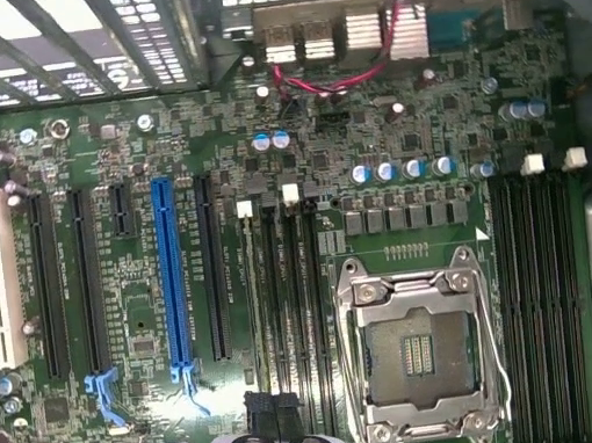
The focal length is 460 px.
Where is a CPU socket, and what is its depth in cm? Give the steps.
Position in the image: (421, 365)
Opposite edges: (414, 273), (432, 438)
Size in the image = √((432 − 414)² + (438 − 273)²) = 166 px
Physical size ≈ 8.2 cm
Depth = focal length × physical size / size in the image = 460 × 8.2 / 166 = 22.7 cm
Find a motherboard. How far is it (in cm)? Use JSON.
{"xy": [193, 251], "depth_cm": 22.6}
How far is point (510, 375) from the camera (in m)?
0.224
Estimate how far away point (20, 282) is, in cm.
22.6
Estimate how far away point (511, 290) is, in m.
0.222
